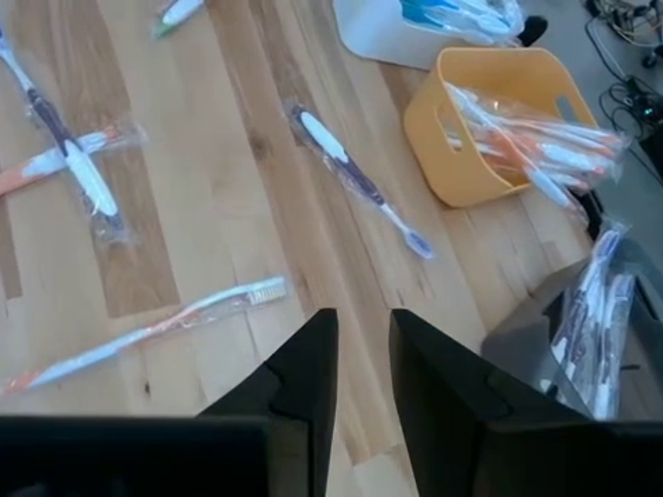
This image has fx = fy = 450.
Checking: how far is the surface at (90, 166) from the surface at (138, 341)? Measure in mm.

121

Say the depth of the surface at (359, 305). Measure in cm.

37.1

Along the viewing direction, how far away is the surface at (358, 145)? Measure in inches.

17.1

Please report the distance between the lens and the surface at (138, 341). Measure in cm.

28.8

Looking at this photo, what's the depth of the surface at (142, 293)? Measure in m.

0.300

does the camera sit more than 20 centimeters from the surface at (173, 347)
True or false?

true

